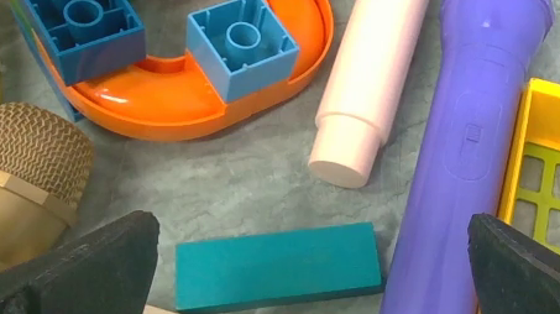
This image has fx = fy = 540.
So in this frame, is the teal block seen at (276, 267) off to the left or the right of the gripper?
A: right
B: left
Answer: B
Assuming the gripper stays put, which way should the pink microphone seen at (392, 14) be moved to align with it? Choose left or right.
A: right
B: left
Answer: B
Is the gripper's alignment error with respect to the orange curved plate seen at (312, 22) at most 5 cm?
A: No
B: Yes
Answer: B
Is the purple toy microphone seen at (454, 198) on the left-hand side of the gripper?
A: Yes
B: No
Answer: B
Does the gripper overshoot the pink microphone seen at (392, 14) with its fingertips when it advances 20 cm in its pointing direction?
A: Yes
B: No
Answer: A
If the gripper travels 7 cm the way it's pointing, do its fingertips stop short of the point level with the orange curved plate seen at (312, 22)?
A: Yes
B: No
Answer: A
